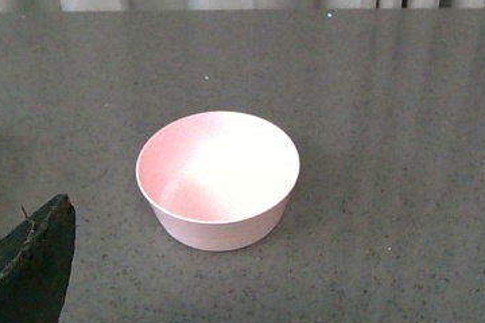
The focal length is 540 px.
Question: What depth would a depth sensor at the camera report for the bowl?
Answer: 45.9 cm

Question: How wide should I open the fingers to get around the bowl?
Answer: 11.8 cm

